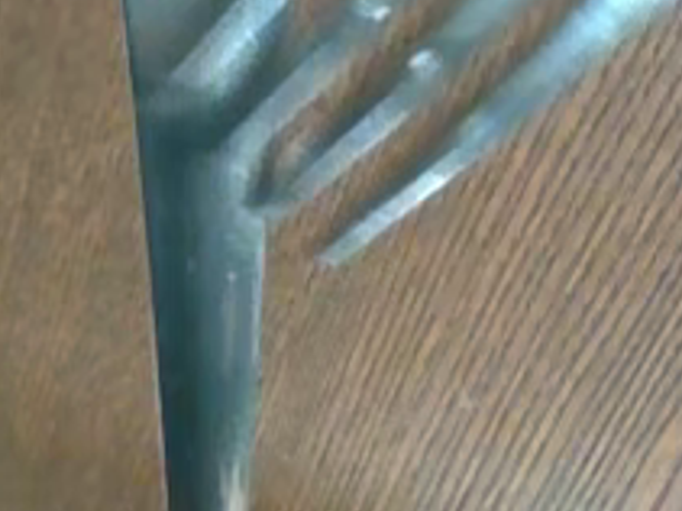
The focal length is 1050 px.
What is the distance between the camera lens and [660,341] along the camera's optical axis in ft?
0.616

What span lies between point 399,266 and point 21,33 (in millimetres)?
74

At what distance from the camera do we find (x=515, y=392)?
0.630 feet

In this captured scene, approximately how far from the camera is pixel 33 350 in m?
0.188

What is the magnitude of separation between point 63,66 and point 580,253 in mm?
91

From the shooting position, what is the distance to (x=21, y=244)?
17.9 centimetres

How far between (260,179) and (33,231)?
42mm

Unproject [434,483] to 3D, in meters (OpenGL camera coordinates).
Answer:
(0.017, -0.043, -0.200)

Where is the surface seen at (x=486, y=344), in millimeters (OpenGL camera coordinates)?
(25, -16, -188)

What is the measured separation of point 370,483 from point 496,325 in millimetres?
40

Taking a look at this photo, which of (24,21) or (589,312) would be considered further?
(589,312)

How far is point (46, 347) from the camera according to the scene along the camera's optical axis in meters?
0.188

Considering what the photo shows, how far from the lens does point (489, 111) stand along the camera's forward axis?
17.0 centimetres

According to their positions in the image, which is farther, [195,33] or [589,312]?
[589,312]

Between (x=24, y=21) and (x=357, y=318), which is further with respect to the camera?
(x=357, y=318)

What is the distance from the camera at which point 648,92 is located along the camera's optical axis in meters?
0.170

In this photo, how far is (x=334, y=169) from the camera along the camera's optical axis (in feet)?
0.570

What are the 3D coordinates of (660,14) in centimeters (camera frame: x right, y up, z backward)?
(4.7, 3.6, -16.5)

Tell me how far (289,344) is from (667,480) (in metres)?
0.074

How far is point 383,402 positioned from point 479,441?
0.019m

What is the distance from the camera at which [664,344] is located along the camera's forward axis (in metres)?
0.188
